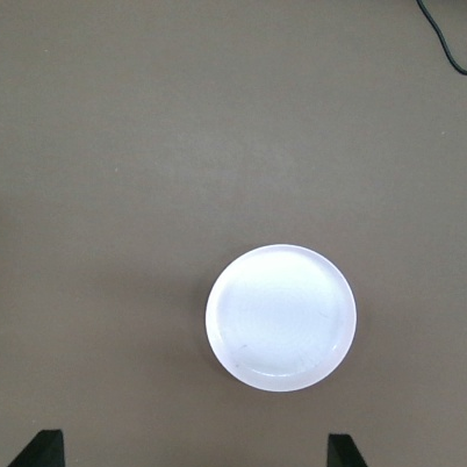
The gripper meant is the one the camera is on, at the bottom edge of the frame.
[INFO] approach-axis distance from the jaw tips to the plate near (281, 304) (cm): 40.3
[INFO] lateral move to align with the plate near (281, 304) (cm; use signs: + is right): +8.0
